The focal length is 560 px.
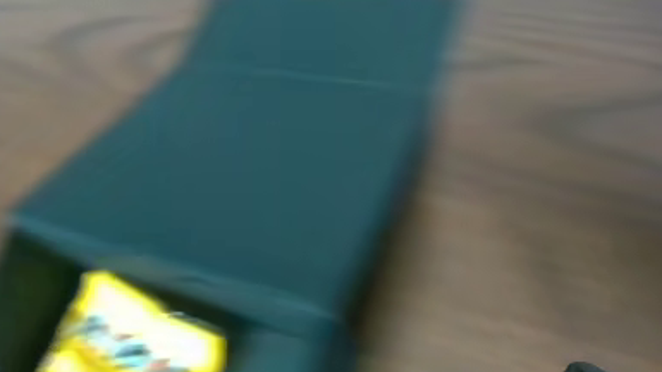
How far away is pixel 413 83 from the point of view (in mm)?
366

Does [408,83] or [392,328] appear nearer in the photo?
[392,328]

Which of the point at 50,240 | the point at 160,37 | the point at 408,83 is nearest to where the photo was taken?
the point at 50,240

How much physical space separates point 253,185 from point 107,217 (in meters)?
0.081

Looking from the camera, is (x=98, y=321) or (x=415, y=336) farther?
(x=98, y=321)

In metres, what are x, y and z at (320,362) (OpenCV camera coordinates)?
(-0.005, 0.073, 0.228)

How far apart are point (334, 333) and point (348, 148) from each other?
0.121 m

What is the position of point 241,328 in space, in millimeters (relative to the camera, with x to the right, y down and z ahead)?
(-53, 83, 321)

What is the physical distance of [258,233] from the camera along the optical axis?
27.2 centimetres

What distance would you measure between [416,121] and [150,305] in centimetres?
19.2

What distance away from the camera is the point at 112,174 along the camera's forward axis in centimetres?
32.2

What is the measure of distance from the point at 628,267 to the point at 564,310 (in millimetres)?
38

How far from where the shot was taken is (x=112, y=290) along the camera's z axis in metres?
0.332

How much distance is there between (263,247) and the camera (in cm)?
26.4

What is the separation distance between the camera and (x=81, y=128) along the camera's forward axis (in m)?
0.425

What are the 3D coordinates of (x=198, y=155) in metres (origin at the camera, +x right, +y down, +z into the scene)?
(-0.080, -0.018, 0.330)

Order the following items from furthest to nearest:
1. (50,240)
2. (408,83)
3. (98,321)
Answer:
(408,83), (98,321), (50,240)

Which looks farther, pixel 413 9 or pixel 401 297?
pixel 413 9

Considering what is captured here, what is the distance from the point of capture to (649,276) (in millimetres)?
286

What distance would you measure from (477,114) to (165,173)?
188mm

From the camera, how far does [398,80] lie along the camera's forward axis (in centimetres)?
37.1

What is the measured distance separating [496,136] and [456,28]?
8.5 cm

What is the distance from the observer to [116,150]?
1.119 feet
